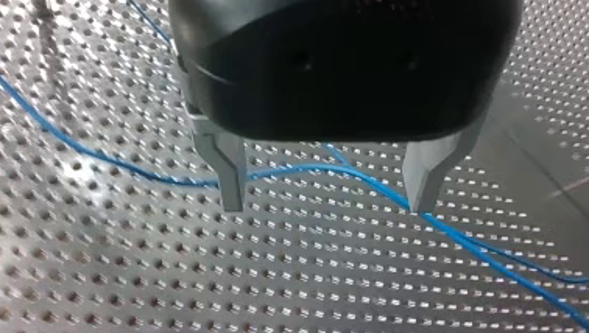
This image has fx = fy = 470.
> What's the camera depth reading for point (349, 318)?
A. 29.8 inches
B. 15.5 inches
B
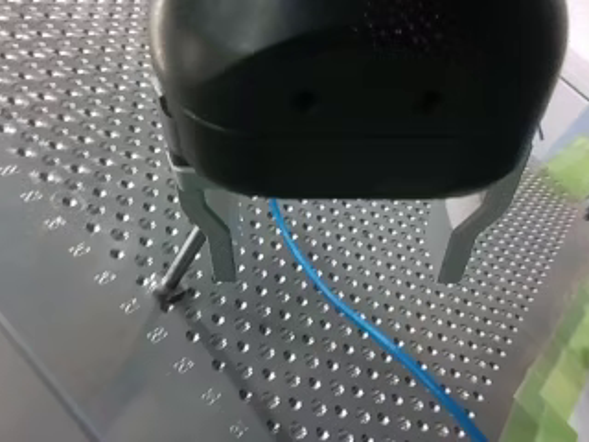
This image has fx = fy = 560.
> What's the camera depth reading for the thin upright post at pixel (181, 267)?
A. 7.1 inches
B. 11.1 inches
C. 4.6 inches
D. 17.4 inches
B
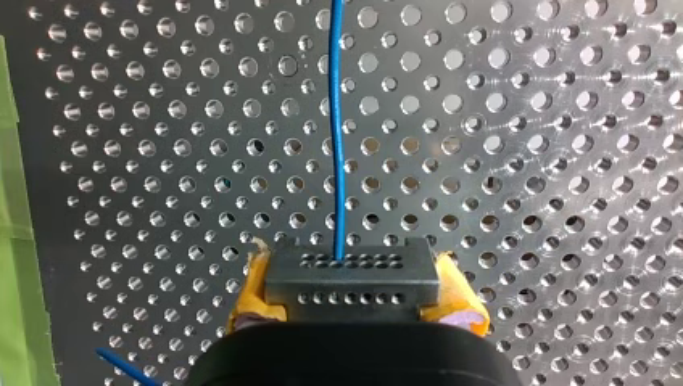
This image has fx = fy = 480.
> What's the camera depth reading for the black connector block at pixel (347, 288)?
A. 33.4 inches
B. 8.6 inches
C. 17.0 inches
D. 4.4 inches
D
